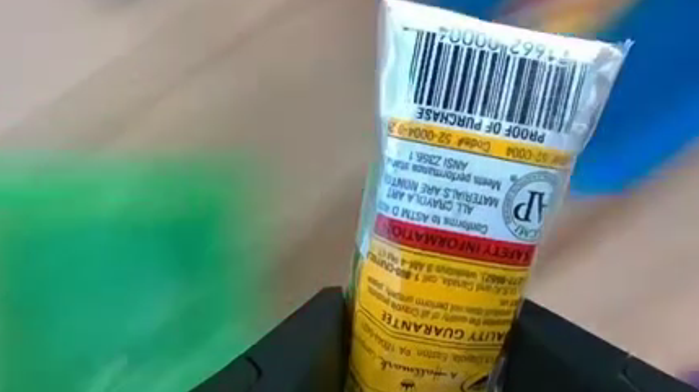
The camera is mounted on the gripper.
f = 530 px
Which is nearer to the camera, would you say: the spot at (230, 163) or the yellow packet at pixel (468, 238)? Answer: the yellow packet at pixel (468, 238)
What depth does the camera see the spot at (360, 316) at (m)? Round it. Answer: 0.09m
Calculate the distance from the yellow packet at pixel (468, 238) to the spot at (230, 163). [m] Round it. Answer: 0.15m
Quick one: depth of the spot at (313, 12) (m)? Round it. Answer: 0.21m
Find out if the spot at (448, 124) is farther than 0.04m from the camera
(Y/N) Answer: Y
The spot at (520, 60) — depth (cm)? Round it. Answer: 7cm
